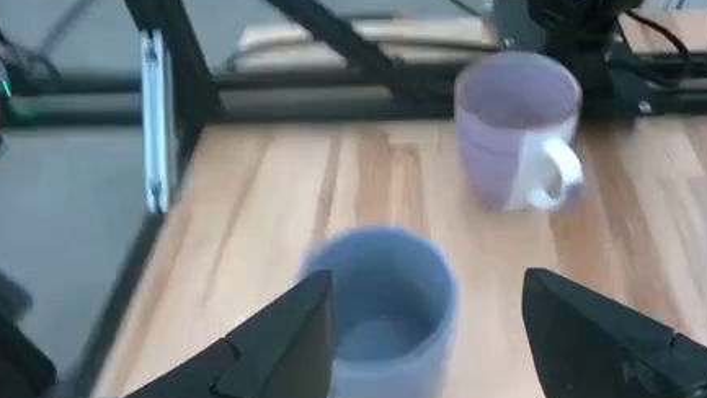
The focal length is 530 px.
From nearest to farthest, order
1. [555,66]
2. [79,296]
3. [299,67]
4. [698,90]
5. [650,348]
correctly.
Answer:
1. [650,348]
2. [555,66]
3. [79,296]
4. [698,90]
5. [299,67]

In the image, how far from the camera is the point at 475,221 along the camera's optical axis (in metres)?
0.424

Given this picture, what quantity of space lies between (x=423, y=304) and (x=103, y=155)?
1.230 ft

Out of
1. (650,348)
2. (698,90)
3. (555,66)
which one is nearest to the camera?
(650,348)

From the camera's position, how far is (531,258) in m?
0.393

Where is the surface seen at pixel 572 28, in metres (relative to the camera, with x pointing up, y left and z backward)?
(0.138, -0.177, -0.419)

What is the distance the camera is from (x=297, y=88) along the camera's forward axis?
550 millimetres

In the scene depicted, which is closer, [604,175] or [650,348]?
[650,348]

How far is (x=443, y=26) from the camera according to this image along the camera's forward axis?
0.615 m

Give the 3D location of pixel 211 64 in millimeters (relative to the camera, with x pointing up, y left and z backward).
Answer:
(139, 145, -553)

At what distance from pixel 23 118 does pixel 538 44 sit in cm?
54.0

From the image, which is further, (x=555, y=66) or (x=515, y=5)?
(x=515, y=5)

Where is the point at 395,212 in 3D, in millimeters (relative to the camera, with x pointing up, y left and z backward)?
(-11, -36, -442)

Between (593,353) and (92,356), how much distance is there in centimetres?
39.4

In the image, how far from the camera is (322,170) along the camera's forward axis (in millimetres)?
486

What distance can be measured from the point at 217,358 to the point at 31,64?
0.655 meters

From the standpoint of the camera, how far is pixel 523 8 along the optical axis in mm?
562

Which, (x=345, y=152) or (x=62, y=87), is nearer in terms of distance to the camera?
(x=345, y=152)

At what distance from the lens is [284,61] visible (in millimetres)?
585

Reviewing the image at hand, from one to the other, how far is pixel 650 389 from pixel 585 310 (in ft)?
0.063

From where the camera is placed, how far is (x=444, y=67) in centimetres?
52.2

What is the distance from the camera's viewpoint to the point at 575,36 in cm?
43.0

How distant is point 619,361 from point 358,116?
467mm
